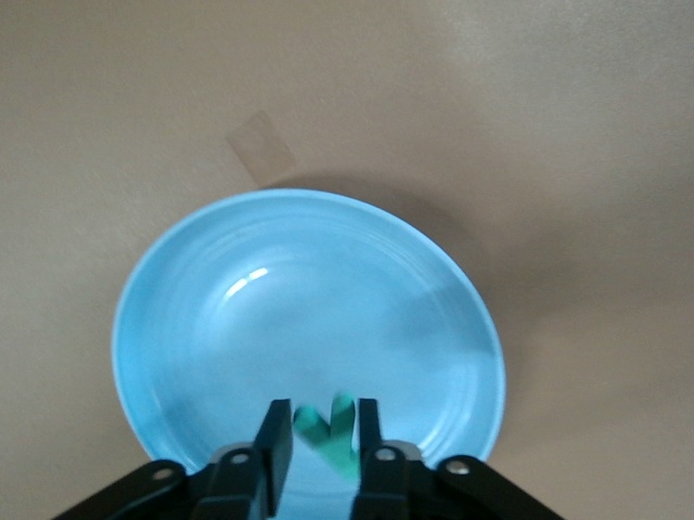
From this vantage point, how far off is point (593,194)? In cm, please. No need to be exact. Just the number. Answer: 19
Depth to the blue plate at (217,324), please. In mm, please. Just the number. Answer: 225
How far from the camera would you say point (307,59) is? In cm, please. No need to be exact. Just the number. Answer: 19
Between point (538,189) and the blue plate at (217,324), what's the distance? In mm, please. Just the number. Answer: 174
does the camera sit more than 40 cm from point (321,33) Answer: nope
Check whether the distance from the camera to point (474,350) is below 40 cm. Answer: yep
